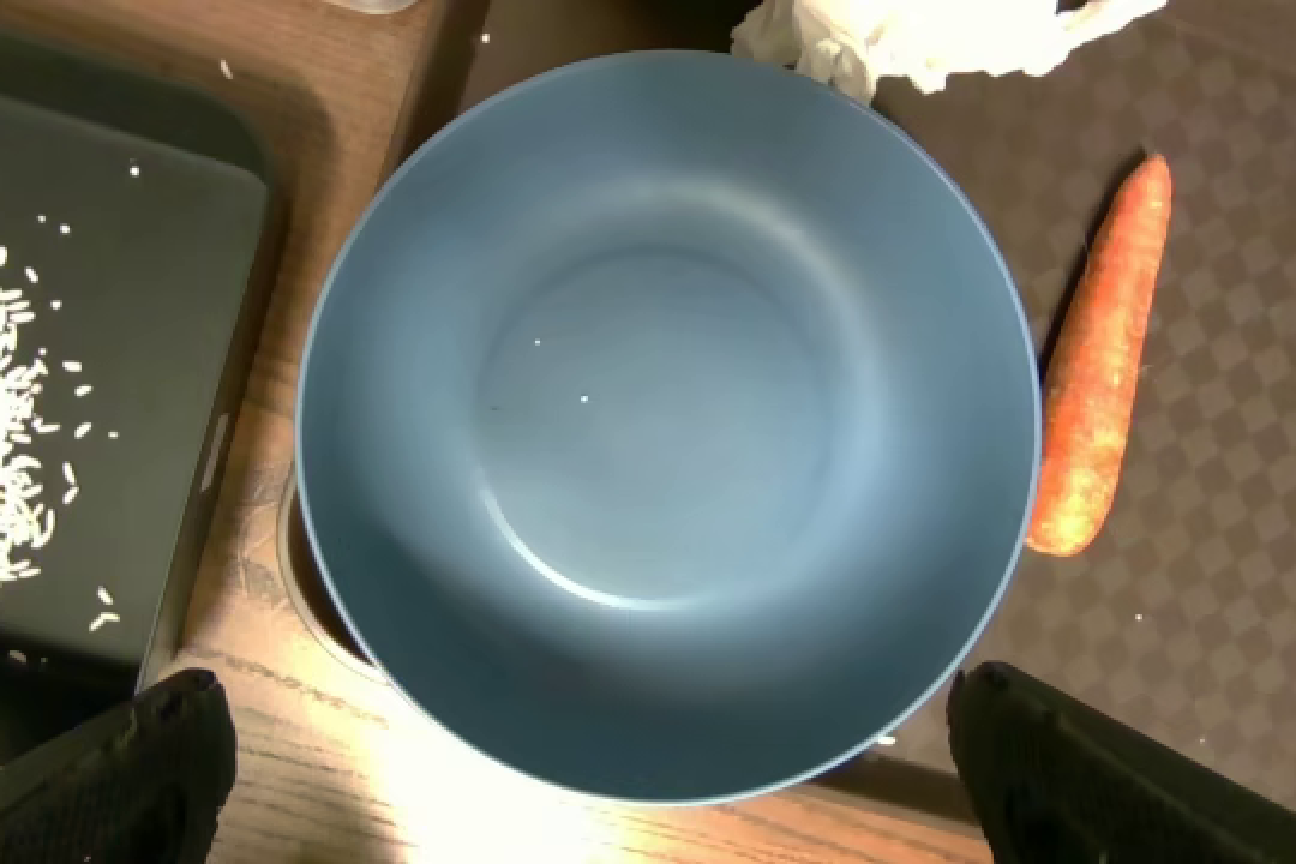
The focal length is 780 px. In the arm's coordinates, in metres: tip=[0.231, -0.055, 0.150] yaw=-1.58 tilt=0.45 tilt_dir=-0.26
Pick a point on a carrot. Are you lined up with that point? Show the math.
Carrot: at (1095, 363)
Going straight down, the gripper lands at: (527, 527)
Offset right in the image ≈ 0.178 m
Offset up in the image ≈ 0.053 m
Image right, in the arm's axes = (cos(yaw), sin(yaw)) = (cos(-1.58), sin(-1.58)) = (-0.009, -1.000)
Image up, in the arm's axes = (-sin(yaw), cos(yaw)) = (1.000, -0.009)
Move = offset right * image right + offset up * image up = 0.178 * (-0.009, -1.000) + 0.053 * (1.000, -0.009) = (0.051, -0.178) m
Goal = tip + move = (0.231, -0.055) + (0.051, -0.178) = (0.282, -0.233) m
Length of the move = sqrt(0.051^2 + (-0.178)^2) = 0.185 m
Lined up (within 0.02 m)? 0.185 >= 0.02, so no
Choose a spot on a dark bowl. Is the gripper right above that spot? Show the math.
Dark bowl: at (668, 392)
Going straight down, the gripper lands at: (527, 527)
Offset right in the image ≈ 0.045 m
Offset up in the image ≈ 0.043 m
Image right, in the arm's axes = (cos(yaw), sin(yaw)) = (cos(-1.58), sin(-1.58)) = (-0.009, -1.000)
Image up, in the arm's axes = (-sin(yaw), cos(yaw)) = (1.000, -0.009)
Move = offset right * image right + offset up * image up = 0.045 * (-0.009, -1.000) + 0.043 * (1.000, -0.009) = (0.043, -0.045) m
Goal = tip + move = (0.231, -0.055) + (0.043, -0.045) = (0.274, -0.100) m
Length of the move = sqrt(0.043^2 + (-0.045)^2) = 0.062 m
Lined up (within 0.02 m)? 0.062 >= 0.02, so no
